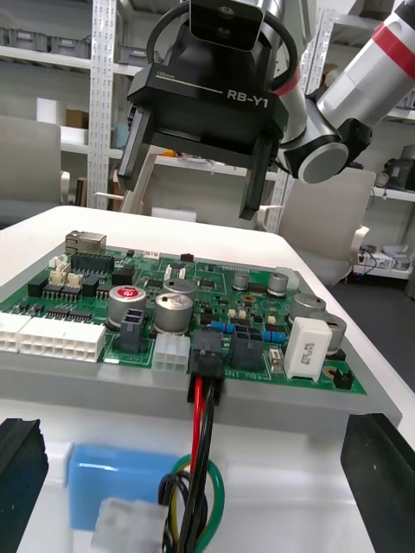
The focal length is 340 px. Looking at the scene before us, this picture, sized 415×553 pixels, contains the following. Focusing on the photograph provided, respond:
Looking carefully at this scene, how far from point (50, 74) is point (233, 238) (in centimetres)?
263.0

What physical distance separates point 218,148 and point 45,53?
107.08 inches

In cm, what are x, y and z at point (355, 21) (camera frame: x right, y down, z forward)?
(112.8, -190.0, 250.4)

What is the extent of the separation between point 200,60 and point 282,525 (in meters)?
0.295

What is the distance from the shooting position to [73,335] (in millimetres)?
136

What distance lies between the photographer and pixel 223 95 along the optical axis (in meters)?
0.238

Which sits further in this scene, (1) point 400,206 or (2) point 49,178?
(1) point 400,206

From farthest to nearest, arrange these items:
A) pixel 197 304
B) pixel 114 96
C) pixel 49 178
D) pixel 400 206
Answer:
pixel 400 206 > pixel 114 96 > pixel 49 178 > pixel 197 304

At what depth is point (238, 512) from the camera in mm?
172

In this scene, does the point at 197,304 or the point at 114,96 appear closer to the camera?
the point at 197,304

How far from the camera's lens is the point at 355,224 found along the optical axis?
185.9cm

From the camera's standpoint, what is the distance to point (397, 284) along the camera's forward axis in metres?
3.424

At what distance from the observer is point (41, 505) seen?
17.7 centimetres

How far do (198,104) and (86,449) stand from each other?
0.742 feet

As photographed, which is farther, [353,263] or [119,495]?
[353,263]

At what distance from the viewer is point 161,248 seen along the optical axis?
78.7 cm

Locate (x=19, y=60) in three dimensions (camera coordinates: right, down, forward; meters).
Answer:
(-1.363, -1.581, 2.469)

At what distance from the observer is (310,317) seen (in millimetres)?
168

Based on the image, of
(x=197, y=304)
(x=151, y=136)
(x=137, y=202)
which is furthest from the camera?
(x=137, y=202)

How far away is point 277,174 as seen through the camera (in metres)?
2.610

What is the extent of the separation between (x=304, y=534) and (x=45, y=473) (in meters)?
0.150

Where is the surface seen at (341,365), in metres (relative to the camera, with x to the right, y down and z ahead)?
(0.065, 0.043, 0.161)

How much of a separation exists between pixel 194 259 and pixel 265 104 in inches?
4.90
